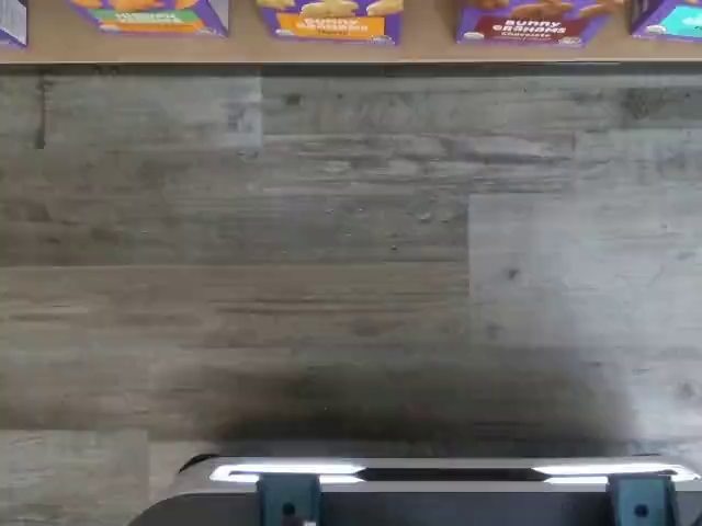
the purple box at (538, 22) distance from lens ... 25.4 inches.
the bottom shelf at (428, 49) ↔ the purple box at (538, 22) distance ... 5.0 inches.
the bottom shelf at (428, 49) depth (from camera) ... 28.5 inches.
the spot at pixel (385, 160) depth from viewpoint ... 31.2 inches.
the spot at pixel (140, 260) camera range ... 31.5 inches.
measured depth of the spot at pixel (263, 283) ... 31.3 inches.
